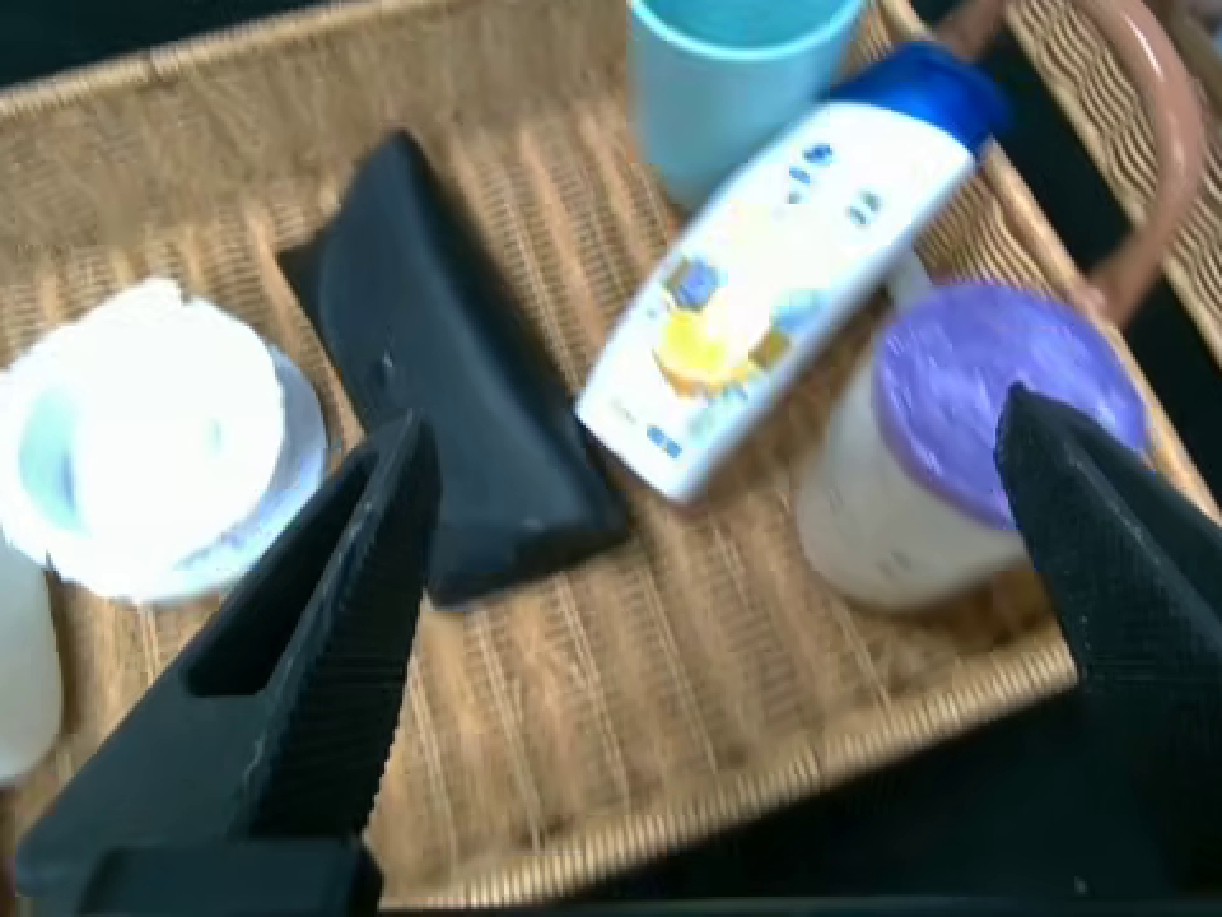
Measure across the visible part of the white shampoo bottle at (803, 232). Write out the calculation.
Actual size ≈ 15.9 cm
Edges: (610, 448), (959, 59)
Size in the image = sqrt((959 - 610)^2 + (448 - 59)^2) = 523 px
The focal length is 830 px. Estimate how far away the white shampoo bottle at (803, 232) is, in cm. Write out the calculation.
Depth = focal length * actual size / size in the image = 830 * 15.9 / 523 = 25.2 cm
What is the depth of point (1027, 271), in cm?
27.4
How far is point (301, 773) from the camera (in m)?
0.076
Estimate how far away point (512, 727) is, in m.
0.279
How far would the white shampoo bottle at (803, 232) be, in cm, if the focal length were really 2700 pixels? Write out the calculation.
Depth = focal length * actual size / size in the image = 2700 * 15.9 / 523 = 82.1 cm
